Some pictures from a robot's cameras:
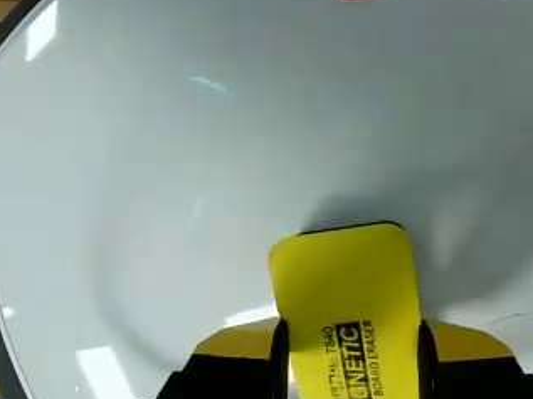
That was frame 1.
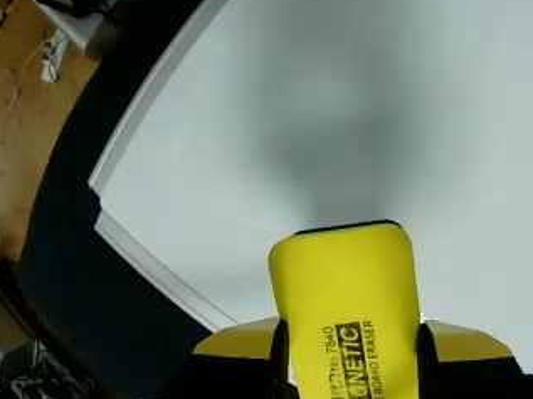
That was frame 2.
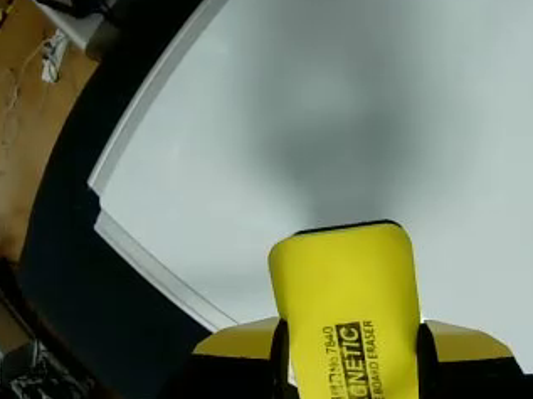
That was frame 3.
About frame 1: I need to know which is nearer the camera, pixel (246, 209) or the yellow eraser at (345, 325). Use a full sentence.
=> For pixel (246, 209) versus the yellow eraser at (345, 325), closer to the camera is the yellow eraser at (345, 325).
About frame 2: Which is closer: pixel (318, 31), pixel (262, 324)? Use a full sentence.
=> Looking at pixel (318, 31) and pixel (262, 324), the camera sits closer to pixel (262, 324).
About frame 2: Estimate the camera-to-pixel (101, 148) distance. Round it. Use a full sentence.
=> In camera coordinates, pixel (101, 148) has a depth of 24 centimeters.
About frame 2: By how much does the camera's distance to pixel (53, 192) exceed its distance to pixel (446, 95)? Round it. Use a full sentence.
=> Relative to the camera, pixel (53, 192) is deeper than pixel (446, 95) by 7 centimeters.
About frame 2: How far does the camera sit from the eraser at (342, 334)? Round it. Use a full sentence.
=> The distance from the camera to the eraser at (342, 334) is 10 centimeters.
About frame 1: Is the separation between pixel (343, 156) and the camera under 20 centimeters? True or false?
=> true
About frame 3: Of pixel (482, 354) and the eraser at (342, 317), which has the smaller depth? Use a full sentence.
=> Pixel (482, 354) and the eraser at (342, 317) differ in depth, and the closer of them is pixel (482, 354).
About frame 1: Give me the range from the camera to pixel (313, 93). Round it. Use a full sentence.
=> Seen from the camera, pixel (313, 93) lies at a depth of 15 centimeters.
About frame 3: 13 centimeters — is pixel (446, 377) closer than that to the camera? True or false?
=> true
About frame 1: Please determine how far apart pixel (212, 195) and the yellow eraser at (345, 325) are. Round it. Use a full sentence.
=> The estimated distance from the yellow eraser at (345, 325) to pixel (212, 195) is 9 centimeters.
